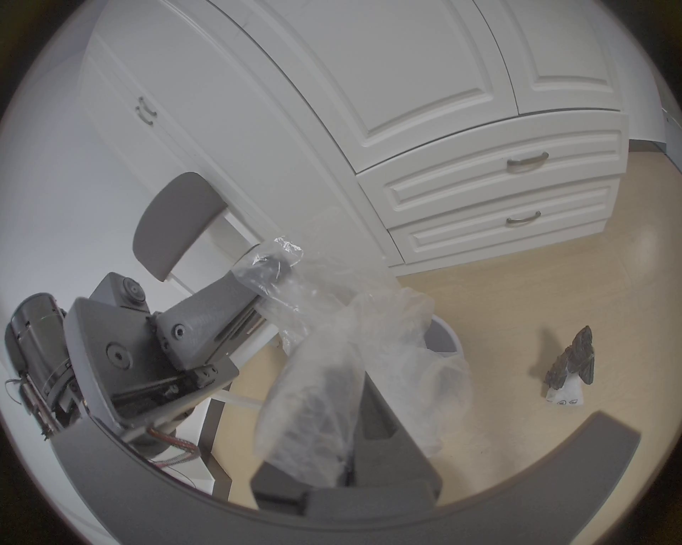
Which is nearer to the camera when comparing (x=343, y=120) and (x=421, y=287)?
(x=343, y=120)

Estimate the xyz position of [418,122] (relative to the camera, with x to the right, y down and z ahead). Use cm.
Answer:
(15.6, -30.5, 29.0)

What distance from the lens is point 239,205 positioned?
56.6 cm

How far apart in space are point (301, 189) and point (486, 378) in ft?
2.34

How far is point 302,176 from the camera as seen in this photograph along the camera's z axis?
44.9 centimetres

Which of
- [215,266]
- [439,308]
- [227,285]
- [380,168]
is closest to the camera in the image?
[227,285]

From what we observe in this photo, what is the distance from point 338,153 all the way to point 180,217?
52.6cm

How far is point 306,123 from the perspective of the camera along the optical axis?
33.4cm

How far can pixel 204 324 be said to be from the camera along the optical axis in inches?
2.65

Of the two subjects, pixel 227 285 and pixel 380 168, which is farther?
pixel 380 168

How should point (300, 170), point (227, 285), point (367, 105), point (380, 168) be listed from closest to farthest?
point (227, 285) < point (367, 105) < point (380, 168) < point (300, 170)

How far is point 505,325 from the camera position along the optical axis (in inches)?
15.71

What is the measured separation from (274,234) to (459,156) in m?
0.62

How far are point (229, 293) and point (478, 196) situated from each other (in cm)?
51.9

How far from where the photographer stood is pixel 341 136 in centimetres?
34.9

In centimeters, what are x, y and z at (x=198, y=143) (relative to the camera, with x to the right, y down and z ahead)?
(-42.1, -38.4, 38.3)

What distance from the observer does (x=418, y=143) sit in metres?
0.33

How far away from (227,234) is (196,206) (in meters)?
0.24

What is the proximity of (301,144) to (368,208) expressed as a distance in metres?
0.24

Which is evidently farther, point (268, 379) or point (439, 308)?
point (268, 379)

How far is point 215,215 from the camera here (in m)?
0.51

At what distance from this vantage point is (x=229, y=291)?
0.08 m

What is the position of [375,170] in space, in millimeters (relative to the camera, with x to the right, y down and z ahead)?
(81, -238, 388)
